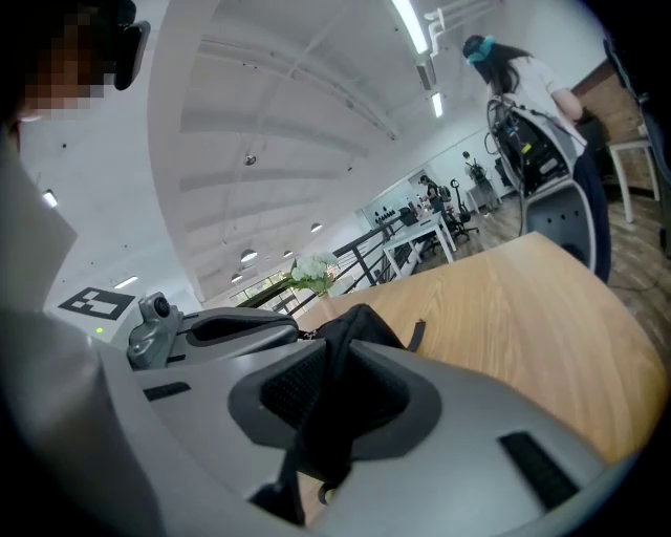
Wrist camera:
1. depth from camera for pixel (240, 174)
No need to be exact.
293 cm
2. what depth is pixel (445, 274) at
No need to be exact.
47 cm
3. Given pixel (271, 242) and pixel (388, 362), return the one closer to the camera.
pixel (388, 362)
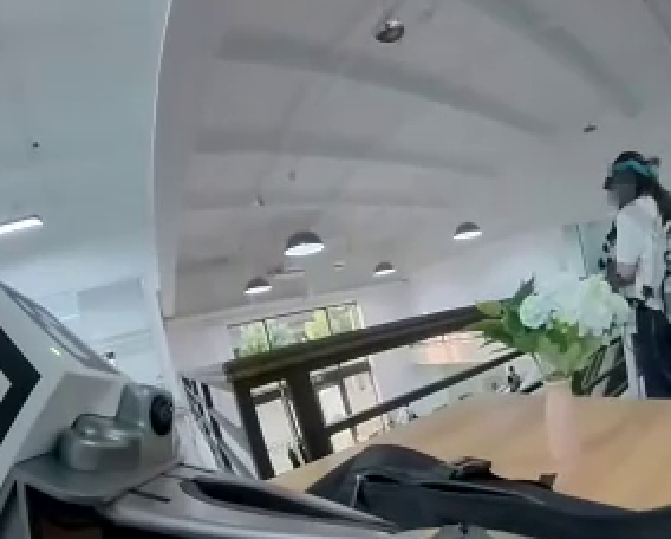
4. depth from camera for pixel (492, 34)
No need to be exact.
309 cm
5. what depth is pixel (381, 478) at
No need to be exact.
24 cm
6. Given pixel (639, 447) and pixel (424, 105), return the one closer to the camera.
pixel (639, 447)
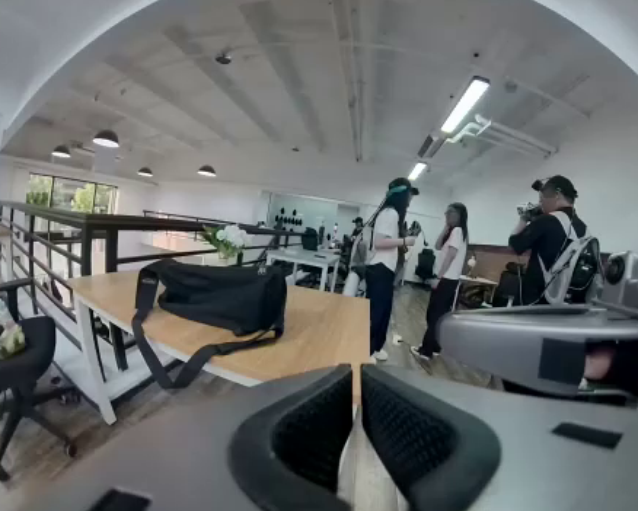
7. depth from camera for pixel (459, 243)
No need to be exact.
175 cm
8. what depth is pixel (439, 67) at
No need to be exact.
203 cm
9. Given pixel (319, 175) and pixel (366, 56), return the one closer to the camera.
pixel (366, 56)
